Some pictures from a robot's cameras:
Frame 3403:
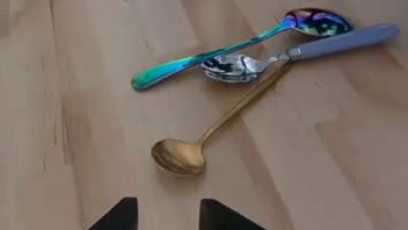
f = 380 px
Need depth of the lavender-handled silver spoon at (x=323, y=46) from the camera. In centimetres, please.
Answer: 33.8
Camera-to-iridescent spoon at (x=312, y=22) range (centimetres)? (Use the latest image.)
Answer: 35.3
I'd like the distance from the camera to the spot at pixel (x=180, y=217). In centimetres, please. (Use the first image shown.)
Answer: 25.1
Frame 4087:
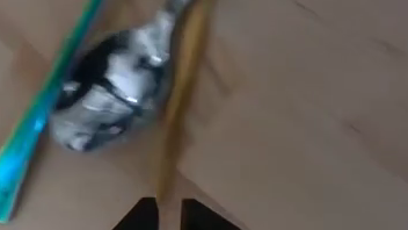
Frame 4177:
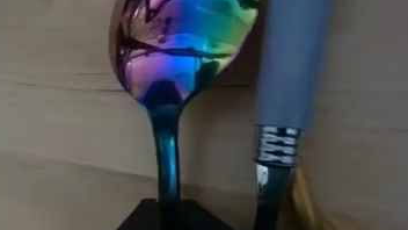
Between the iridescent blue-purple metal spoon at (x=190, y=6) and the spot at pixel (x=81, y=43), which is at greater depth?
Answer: spot at pixel (x=81, y=43)
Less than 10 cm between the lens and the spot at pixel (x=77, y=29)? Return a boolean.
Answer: false
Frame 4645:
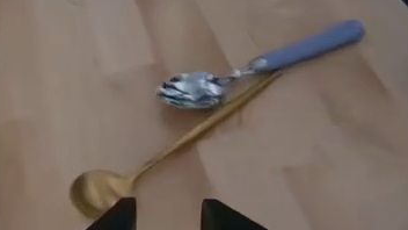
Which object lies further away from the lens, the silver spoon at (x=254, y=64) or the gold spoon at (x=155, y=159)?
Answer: silver spoon
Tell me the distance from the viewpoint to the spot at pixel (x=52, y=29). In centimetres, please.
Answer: 31.9
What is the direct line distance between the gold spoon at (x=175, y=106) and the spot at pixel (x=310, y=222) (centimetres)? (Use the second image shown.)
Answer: 6.3
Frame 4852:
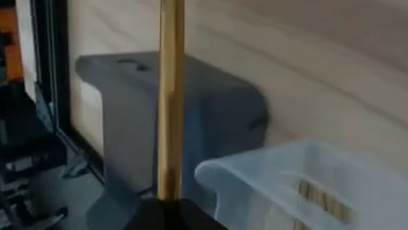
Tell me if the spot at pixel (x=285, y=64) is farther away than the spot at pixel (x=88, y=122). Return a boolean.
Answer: false
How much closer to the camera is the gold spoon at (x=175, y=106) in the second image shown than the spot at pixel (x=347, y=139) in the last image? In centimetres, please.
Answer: 9.4
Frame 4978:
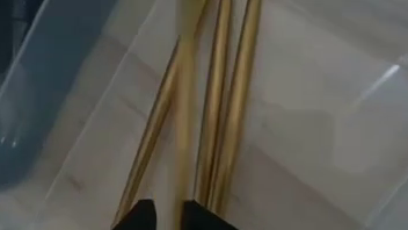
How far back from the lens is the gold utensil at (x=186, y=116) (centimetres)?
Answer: 15.8
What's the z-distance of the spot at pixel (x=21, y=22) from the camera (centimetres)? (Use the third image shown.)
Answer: 13.4
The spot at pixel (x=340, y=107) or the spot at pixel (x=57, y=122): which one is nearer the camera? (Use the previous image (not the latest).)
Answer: spot at pixel (x=340, y=107)
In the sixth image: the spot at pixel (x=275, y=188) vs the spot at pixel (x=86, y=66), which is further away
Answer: spot at pixel (x=86, y=66)
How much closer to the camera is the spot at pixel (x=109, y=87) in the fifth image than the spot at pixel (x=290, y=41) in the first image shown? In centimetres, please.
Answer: 7.9
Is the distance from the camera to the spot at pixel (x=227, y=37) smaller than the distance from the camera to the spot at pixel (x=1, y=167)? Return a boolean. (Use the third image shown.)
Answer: true
